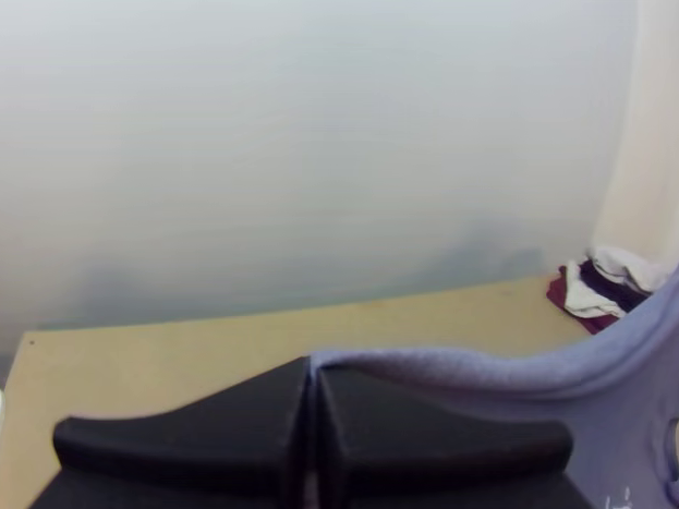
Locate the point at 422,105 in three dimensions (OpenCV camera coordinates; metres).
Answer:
(0.157, -0.277, 0.650)

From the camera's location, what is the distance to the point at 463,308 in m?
0.672

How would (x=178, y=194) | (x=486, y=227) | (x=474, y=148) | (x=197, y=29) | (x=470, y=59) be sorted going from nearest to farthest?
(x=197, y=29)
(x=178, y=194)
(x=470, y=59)
(x=474, y=148)
(x=486, y=227)

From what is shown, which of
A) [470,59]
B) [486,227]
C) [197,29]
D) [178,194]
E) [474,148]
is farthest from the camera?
[486,227]

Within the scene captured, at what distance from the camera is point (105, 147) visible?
19.22 inches

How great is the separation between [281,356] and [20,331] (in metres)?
0.564

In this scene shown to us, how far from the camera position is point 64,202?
1.625 feet

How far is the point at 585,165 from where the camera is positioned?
0.908m

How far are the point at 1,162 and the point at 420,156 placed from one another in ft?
2.504

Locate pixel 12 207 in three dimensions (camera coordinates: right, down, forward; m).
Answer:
(-0.551, -0.088, 0.456)

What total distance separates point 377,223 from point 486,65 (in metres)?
0.403

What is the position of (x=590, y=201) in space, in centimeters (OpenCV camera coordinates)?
(79.6, -17.5, 99.1)

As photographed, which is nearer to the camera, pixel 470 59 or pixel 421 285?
pixel 470 59

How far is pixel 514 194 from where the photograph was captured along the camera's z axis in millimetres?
849

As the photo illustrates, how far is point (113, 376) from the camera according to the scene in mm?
415

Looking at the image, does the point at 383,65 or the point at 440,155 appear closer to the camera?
the point at 383,65

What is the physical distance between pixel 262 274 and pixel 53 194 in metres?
0.412

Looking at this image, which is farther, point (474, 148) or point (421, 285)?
point (421, 285)

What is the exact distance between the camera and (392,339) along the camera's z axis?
22.48 inches

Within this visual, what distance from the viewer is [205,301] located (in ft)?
2.226

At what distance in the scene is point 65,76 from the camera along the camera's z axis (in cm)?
41.0

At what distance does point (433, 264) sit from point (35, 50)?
892 mm

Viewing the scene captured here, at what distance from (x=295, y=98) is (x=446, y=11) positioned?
333mm
